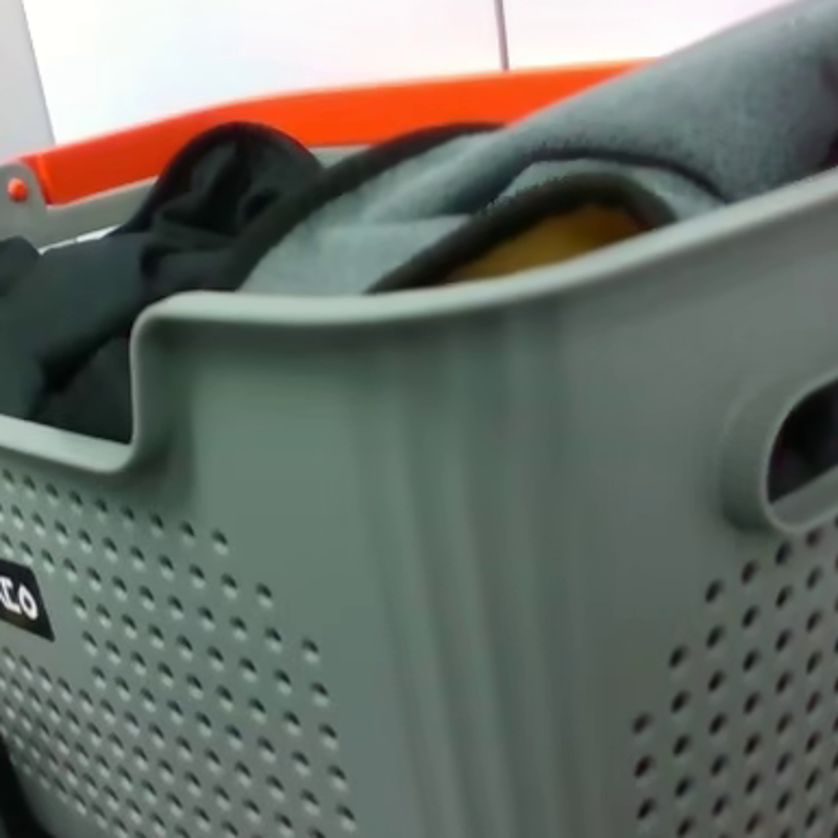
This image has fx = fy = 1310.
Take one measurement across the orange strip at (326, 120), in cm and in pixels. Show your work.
True size: about 23.6 cm
Edges: (38, 174), (633, 63)
Apparent size = sqrt((633 - 38)^2 + (174 - 63)^2) = 605 px
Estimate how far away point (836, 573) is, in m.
0.283
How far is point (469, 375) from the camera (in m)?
0.220
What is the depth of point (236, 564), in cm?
27.4
